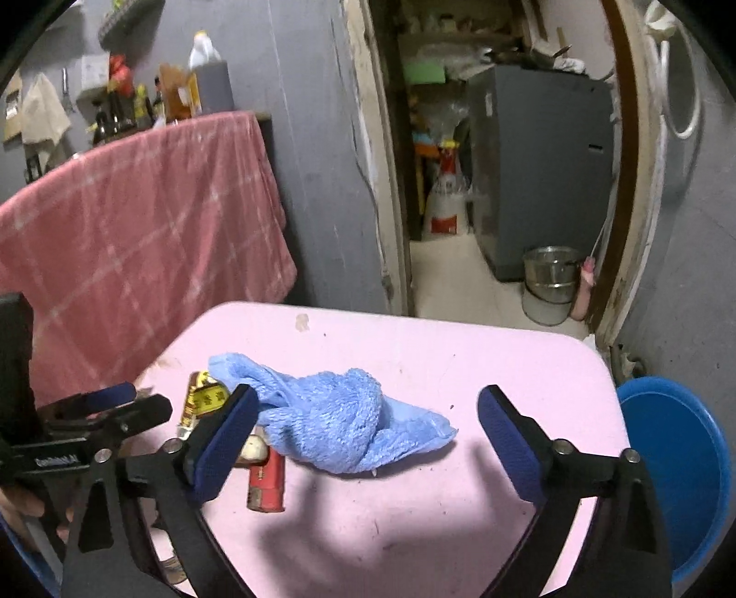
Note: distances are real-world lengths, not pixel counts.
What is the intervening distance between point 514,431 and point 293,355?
203 mm

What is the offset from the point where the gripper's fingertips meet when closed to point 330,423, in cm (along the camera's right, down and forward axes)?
(-1.9, 2.3, 0.5)

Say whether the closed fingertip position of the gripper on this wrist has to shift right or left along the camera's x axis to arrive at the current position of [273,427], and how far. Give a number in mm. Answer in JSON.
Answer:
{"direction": "left", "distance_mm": 53}

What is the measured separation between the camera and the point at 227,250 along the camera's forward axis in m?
0.430

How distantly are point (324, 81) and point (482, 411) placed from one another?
64.2cm

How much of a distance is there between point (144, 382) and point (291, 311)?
0.621 feet

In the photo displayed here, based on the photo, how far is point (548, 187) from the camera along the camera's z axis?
783 mm

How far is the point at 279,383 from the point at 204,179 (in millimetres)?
372

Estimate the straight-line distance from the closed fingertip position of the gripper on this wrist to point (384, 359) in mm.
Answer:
100

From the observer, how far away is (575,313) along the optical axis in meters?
0.818

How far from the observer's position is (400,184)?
66.7 cm

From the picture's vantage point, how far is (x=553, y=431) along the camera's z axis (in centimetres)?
14.5

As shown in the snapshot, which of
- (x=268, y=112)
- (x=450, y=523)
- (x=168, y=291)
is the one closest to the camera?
(x=450, y=523)

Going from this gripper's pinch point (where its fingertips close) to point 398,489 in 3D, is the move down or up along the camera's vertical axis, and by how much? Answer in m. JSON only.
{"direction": "down", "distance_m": 0.071}

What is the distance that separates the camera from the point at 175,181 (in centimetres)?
30.6

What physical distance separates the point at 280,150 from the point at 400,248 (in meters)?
0.388

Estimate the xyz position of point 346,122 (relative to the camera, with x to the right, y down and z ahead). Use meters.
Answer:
(-0.040, -0.392, 0.511)

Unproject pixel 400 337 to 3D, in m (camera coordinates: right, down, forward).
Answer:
(0.031, 0.027, 0.244)

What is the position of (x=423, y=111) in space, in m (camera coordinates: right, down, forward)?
(0.349, -1.159, 1.364)

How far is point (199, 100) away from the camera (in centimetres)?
36.2

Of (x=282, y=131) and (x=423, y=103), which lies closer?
(x=282, y=131)

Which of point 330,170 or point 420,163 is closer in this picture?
point 330,170

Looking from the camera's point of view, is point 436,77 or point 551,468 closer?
point 551,468

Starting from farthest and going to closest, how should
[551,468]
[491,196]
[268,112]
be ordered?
[491,196]
[268,112]
[551,468]

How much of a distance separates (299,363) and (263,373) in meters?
0.068

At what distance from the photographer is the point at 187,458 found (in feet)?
0.198

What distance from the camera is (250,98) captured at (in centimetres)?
48.8
